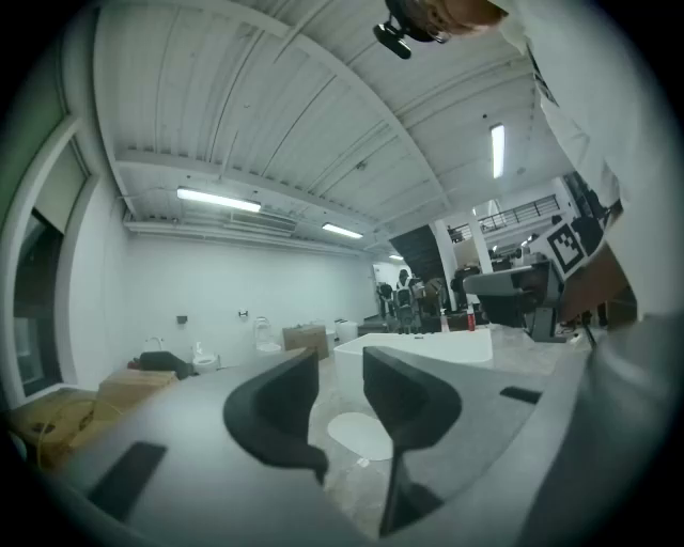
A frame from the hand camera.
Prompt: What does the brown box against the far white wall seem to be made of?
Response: Cardboard

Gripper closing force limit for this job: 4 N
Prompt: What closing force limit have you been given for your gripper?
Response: 4 N

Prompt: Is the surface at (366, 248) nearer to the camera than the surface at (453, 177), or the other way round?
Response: the surface at (453, 177)

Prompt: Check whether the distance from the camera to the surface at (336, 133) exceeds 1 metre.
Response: yes

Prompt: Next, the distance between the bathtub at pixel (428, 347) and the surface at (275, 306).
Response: around 3.07 metres

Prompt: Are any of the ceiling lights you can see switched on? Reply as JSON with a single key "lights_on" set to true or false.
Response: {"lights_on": true}

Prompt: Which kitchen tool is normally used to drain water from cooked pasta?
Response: A colander

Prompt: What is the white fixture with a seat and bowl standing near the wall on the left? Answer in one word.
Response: Toilet

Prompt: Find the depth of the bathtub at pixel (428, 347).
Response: around 1.33 metres

